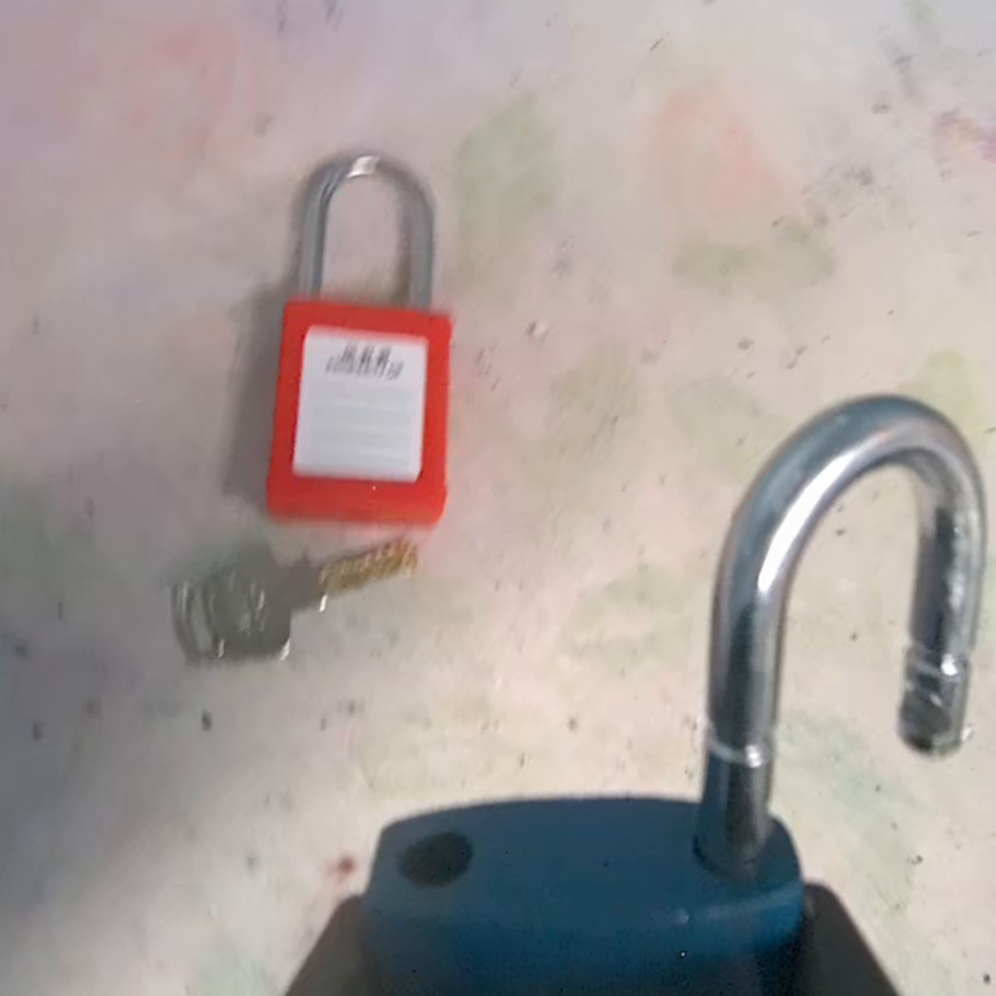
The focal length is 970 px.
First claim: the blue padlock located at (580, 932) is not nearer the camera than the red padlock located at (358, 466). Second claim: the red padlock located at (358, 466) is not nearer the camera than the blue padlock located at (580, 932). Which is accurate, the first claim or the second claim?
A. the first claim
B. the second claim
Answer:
B
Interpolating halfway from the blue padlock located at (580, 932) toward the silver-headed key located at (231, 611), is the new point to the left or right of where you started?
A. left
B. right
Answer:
A
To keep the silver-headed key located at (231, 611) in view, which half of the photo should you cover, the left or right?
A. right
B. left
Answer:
A
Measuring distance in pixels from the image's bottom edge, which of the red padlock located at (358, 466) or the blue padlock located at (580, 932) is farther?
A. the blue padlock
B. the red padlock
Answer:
B
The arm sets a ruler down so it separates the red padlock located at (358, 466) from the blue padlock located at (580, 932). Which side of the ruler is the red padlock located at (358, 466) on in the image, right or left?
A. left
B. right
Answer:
A
